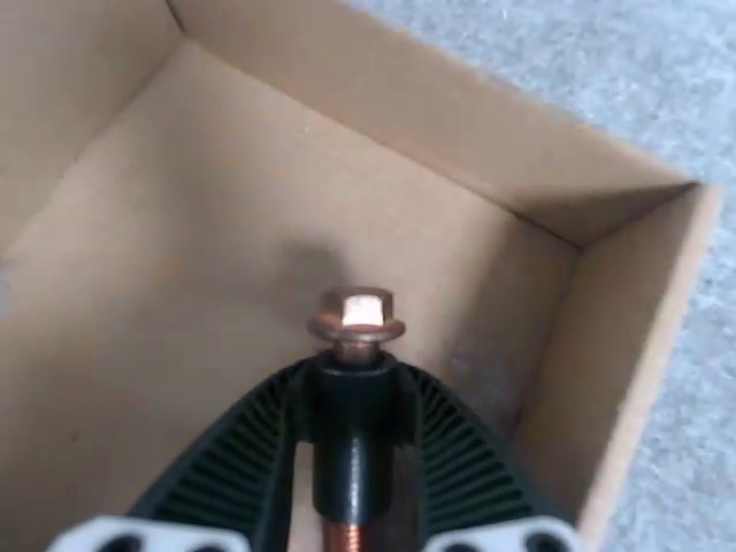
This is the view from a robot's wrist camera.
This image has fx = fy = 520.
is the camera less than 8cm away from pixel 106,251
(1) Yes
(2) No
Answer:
(2)
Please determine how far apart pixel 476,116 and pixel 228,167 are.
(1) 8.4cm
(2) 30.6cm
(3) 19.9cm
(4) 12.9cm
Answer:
(1)
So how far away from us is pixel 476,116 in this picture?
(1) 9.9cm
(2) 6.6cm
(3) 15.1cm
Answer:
(3)
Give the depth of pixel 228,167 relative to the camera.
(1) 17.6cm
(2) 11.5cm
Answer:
(1)
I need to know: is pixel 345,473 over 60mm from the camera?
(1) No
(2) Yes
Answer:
(2)
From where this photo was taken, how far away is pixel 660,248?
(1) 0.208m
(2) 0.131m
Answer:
(2)
